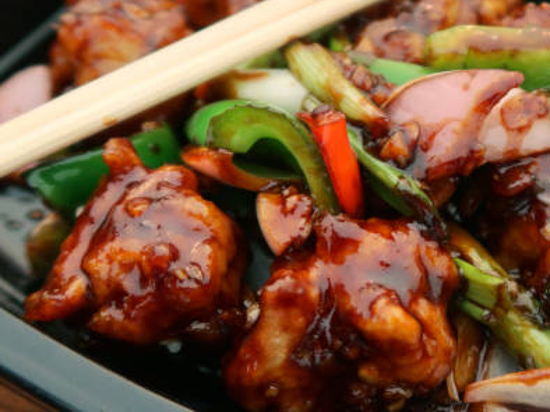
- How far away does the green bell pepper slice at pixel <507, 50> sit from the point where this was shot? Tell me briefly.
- About 0.197m.
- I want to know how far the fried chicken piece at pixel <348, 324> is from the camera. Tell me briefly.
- About 0.169m from the camera.
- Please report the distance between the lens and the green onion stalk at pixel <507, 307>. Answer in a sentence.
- It's about 0.178m away.
